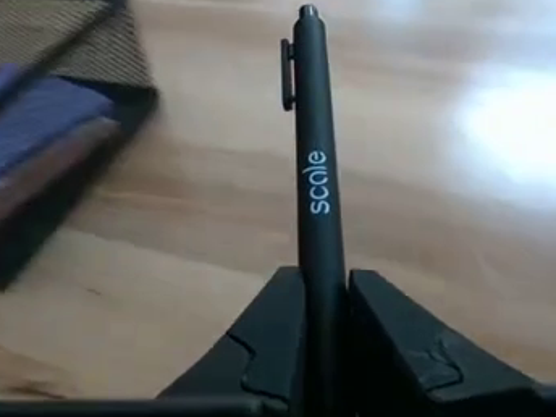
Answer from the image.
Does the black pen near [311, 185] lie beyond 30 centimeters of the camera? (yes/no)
no
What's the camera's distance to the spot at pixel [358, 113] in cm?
approximately 20.9 centimeters
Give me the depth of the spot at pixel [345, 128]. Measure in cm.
approximately 20.4 centimeters
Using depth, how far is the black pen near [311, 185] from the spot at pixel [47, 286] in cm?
approximately 10.0 centimeters
